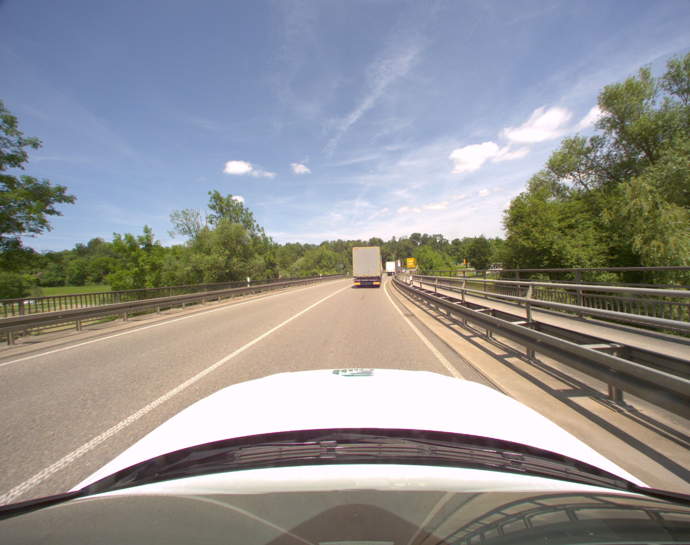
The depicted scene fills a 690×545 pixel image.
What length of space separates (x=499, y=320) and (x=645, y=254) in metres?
10.3

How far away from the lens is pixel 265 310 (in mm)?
10528

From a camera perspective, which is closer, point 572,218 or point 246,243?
point 572,218

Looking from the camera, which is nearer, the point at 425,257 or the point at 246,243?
the point at 246,243

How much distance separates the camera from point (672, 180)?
11.4 metres

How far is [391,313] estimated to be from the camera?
9507mm

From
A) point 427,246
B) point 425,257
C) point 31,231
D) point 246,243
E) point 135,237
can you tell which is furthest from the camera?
point 427,246

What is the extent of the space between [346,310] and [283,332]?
4.13 m

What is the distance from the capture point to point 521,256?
17.4m

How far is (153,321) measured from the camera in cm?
838

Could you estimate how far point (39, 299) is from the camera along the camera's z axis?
22.6 feet

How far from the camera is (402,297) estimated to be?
46.6 feet

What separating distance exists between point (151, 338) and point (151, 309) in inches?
198

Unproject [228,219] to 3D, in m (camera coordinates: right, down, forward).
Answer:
(-13.50, -5.65, 28.72)

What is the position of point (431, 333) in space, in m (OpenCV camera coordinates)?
(2.00, 1.51, 6.31)

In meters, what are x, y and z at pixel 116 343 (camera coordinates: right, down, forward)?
(-5.29, 1.61, 5.84)

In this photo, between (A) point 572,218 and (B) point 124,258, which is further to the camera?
(B) point 124,258

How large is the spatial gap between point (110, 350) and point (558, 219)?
21300mm

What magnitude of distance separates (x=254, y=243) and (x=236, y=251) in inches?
190

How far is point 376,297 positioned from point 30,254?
56.5ft

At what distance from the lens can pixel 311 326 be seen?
7524 millimetres

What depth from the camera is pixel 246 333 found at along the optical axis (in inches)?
264

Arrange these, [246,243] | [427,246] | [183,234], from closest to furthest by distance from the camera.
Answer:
[183,234], [246,243], [427,246]
